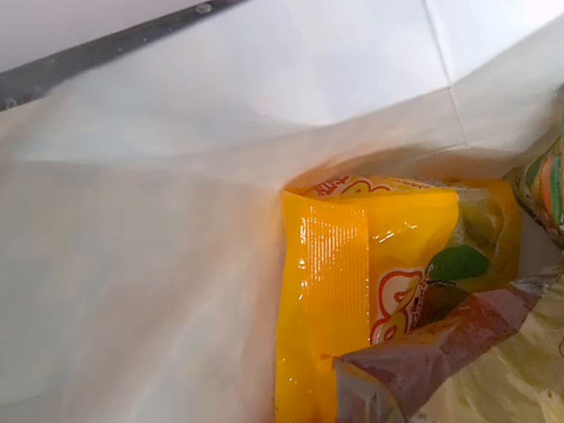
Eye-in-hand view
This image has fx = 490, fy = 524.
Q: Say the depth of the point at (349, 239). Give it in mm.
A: 175
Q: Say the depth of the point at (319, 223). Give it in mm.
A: 177
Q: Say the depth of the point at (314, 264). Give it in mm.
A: 182
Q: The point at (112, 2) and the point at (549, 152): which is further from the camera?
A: point at (112, 2)
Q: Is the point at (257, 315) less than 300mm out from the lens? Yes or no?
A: yes
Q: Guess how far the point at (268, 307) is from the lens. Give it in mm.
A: 194
